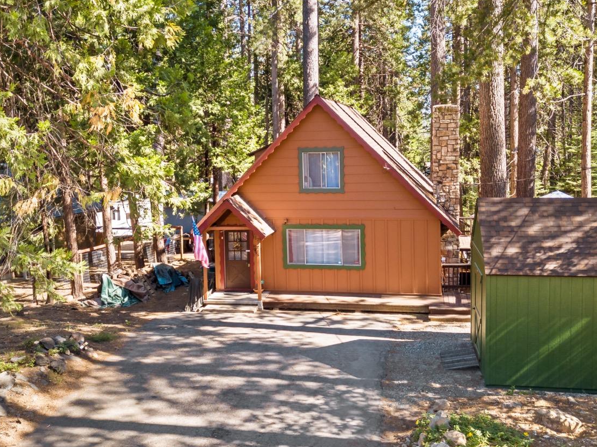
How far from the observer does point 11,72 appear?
36.0ft

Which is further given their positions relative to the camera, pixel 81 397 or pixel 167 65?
pixel 167 65

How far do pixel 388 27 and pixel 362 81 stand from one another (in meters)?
4.69

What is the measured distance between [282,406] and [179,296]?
405 inches

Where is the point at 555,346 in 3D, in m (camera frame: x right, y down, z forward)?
(4.69, 2.25, 9.72)

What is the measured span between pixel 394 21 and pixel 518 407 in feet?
97.9

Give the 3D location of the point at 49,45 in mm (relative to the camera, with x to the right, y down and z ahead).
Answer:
(-4367, -3151, 9960)

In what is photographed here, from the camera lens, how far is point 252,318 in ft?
52.3

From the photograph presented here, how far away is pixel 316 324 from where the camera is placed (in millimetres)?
15264

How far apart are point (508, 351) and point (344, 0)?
30102mm

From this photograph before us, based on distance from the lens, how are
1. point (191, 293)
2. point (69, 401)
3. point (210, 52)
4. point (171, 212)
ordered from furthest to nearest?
point (171, 212), point (210, 52), point (191, 293), point (69, 401)

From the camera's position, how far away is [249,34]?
3303cm

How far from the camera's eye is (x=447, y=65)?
12414mm

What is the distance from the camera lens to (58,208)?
17.0 m

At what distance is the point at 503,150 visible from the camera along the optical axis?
1756cm

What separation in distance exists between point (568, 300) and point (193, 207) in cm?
1372

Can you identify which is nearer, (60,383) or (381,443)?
(381,443)

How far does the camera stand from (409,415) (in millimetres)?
9313

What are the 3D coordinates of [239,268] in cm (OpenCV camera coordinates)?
(-193, 148, 1844)

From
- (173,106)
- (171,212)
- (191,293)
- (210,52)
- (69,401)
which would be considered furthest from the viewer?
(171,212)

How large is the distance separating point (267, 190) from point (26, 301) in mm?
9111

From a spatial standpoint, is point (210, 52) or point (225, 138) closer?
point (210, 52)

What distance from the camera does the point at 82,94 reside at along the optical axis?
10.3 meters
